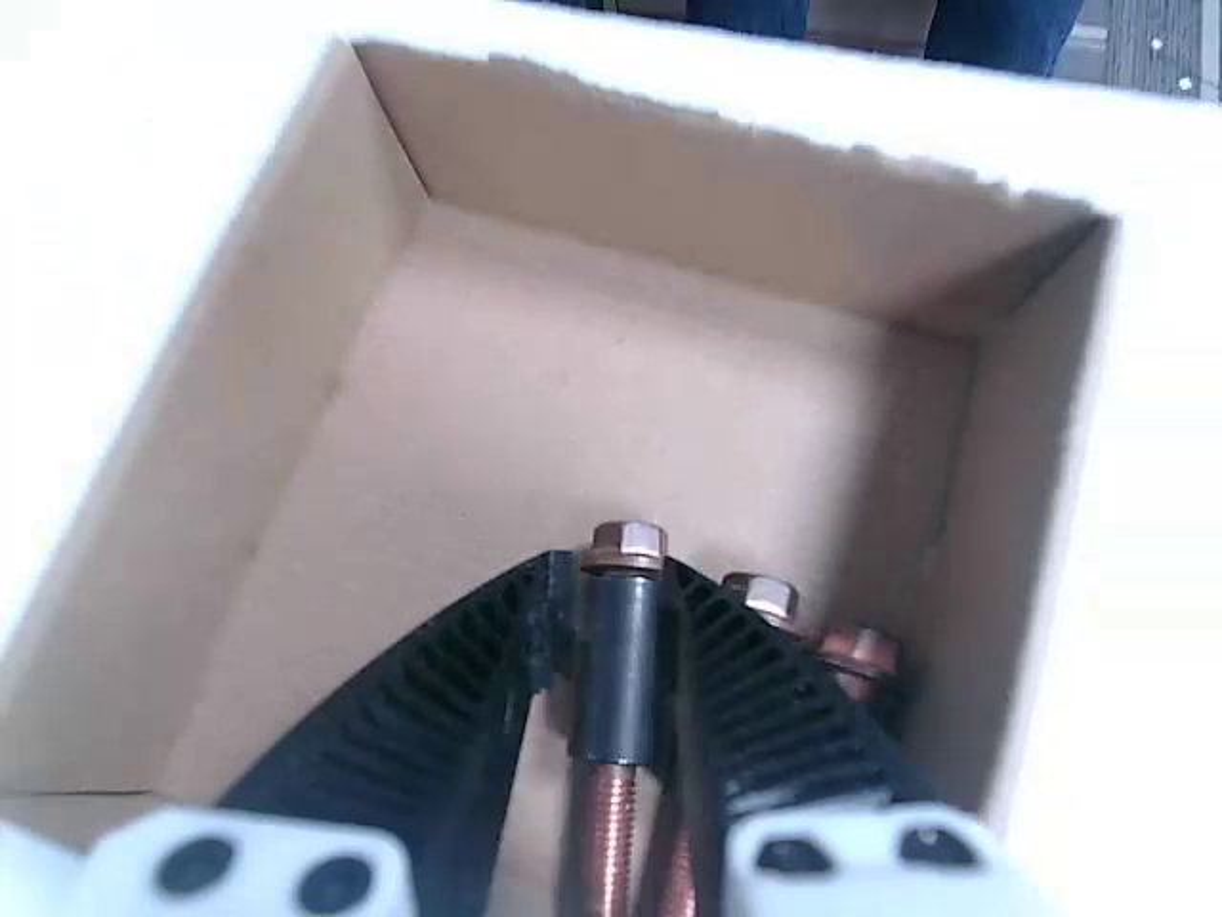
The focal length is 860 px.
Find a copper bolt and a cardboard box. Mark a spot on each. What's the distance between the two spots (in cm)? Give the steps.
Copper bolt: at (625, 547), depth ≈ 14.8 cm
Cardboard box: at (631, 172), depth ≈ 18.1 cm
Gap across the image ≈ 7.5 cm
Depth gap = 18.1 - 14.8 = 3.3 cm
Straight-line distance = √(gap across the image² + depth gap²) = √(7.5² + 3.3²) = 8.2 cm
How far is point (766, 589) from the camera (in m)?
0.16
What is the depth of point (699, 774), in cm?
9.4
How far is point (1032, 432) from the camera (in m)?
0.15
